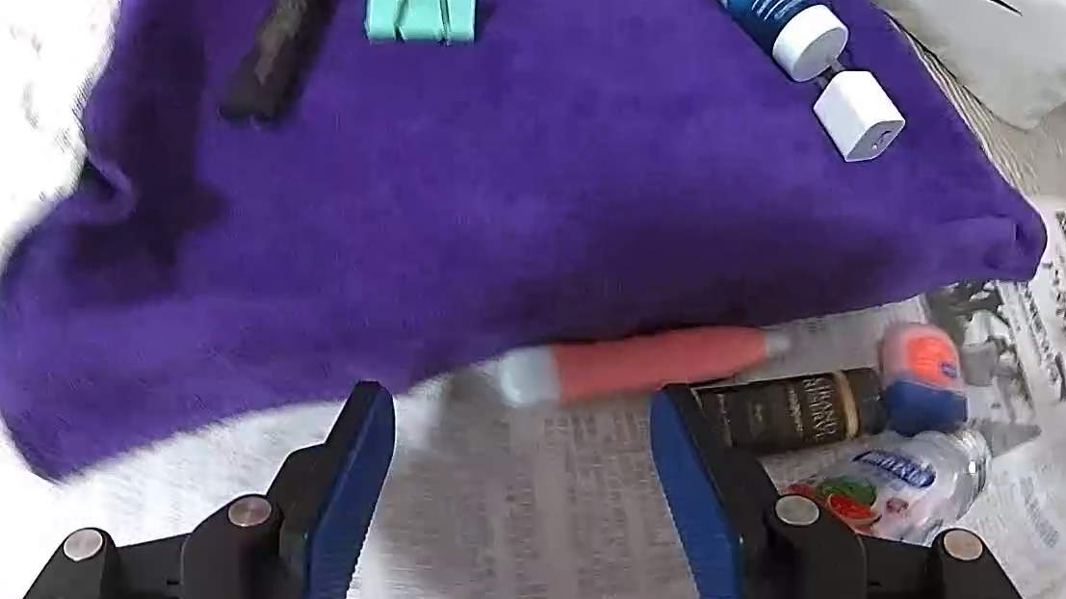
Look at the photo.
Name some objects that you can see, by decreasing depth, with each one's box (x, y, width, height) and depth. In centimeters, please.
pink marker: [491, 326, 299, 81]; 15.2 cm
clear plastic bottle: [788, 426, 206, 119]; 12.7 cm

